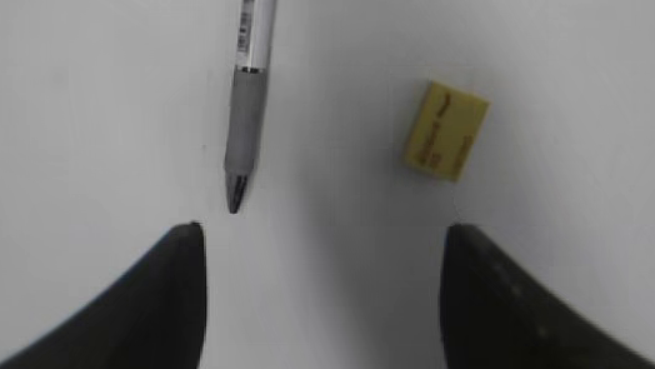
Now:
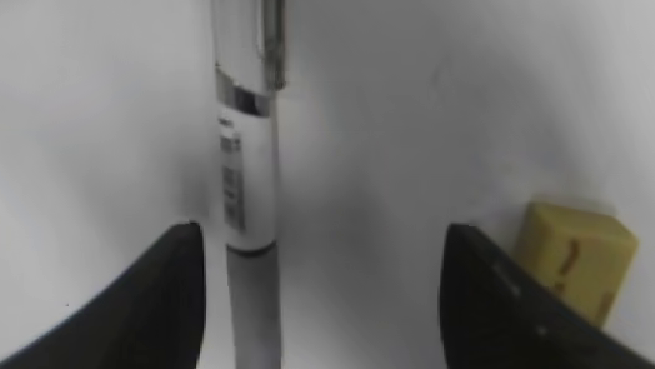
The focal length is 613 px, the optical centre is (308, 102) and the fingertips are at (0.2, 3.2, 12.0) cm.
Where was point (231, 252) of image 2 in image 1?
[237, 69]
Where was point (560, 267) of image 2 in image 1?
[438, 110]
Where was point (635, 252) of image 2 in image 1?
[487, 109]
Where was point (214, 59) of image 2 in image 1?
out of view
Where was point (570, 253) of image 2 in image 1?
[445, 102]
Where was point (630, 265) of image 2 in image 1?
[484, 118]
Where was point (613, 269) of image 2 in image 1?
[472, 119]
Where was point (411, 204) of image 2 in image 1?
[355, 64]
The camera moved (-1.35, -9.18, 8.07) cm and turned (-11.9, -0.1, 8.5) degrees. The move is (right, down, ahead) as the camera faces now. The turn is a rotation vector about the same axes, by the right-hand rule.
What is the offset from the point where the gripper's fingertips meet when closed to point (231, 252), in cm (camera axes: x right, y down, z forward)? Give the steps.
In image 1: (237, 69)
Lens distortion: small
Corrected for the turn = (237, 69) rotated by (11.9, 0.1, -8.5) degrees = (222, -50)
Disparity in y = -50 − 252 = -302 px
Pixels from centre = -50 − 102 = -152 px
Depth = (focal length × move down − pixels from centre × move ahead) / disparity = (613 × (-9.18) − (-152) × 8.07) / (-302) = (-5627.34 − (-1226.64)) / (-302) = -4400.7 / (-302) = 14.6 cm
Right of the camera = (x − centre x) × depth / focal length = (231 − 308) × 14.6 / 613 = -1.8 cm
Down from the camera = (y − centre y) × depth / focal length = (252 − 102) × 14.6 / 613 = 3.6 cm
From the fingertips = (right, down, depth) − fingertips = (-1.8, 3.6, 14.6) − (0.2, 3.2, 12.0) = (-2.0, 0.4, 2.6) cm
Between the fingers? no
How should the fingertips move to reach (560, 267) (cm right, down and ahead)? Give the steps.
In image 1: (438, 110)
Lens distortion: small
Corrected for the turn = (438, 110) rotated by (11.9, 0.1, -8.5) degrees = (432, -38)
Disparity in y = -38 − 267 = -305 px
Pixels from centre = -38 − 102 = -140 px
Depth = (focal length × move down − pixels from centre × move ahead) / disparity = (613 × (-9.18) − (-140) × 8.07) / (-305) = (-5627.34 − (-1129.8)) / (-305) = -4497.54 / (-305) = 14.7 cm
Right of the camera = (x − centre x) × depth / focal length = (560 − 308) × 14.7 / 613 = 6.0 cm
Down from the camera = (y − centre y) × depth / focal length = (267 − 102) × 14.7 / 613 = 4.0 cm
From the fingertips = (right, down, depth) − fingertips = (6.0, 4.0, 14.7) − (0.2, 3.2, 12.0) = (5.8, 0.8, 2.7) cm
Between the fingers? no
